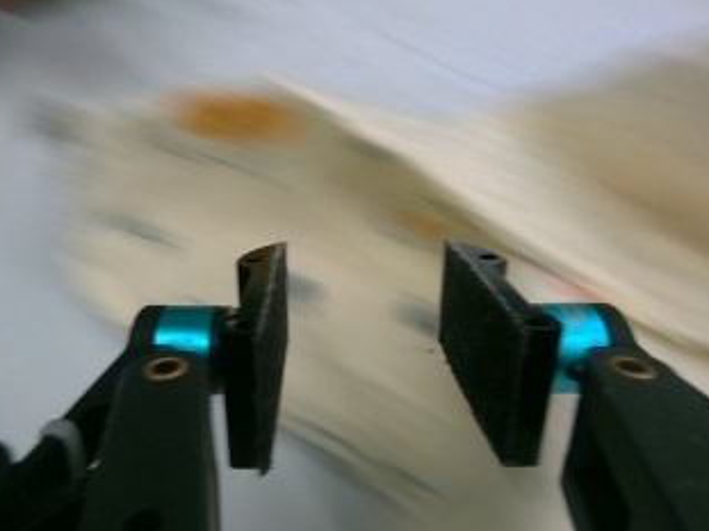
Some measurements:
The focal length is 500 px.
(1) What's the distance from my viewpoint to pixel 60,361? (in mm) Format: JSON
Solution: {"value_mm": 157}
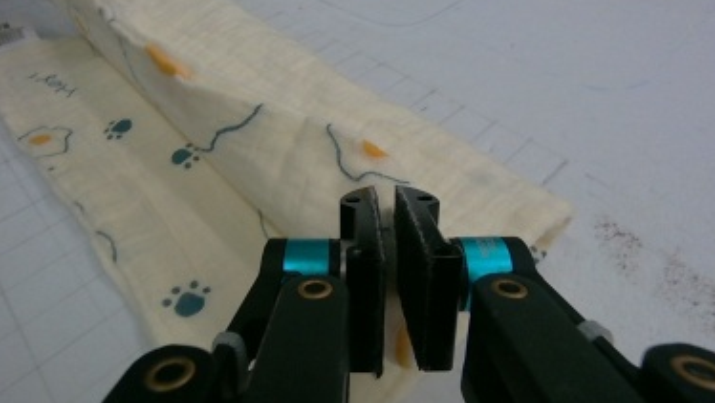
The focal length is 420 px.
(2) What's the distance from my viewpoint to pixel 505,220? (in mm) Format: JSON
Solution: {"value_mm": 171}
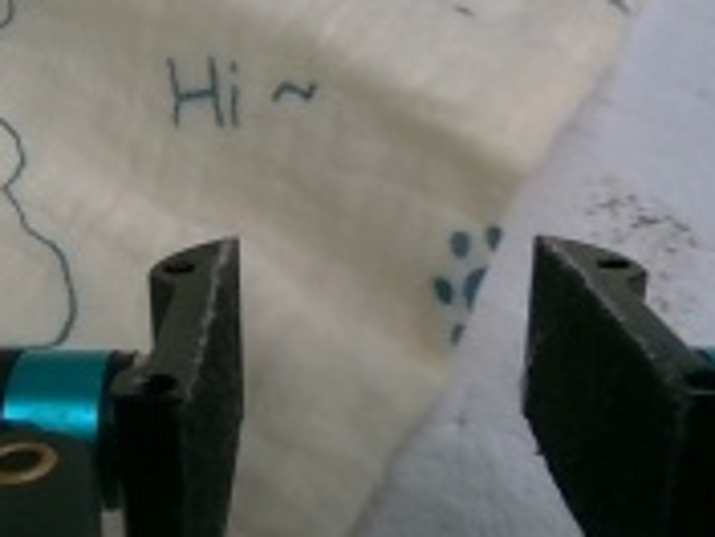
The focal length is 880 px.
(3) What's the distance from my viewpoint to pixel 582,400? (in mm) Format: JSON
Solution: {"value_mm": 88}
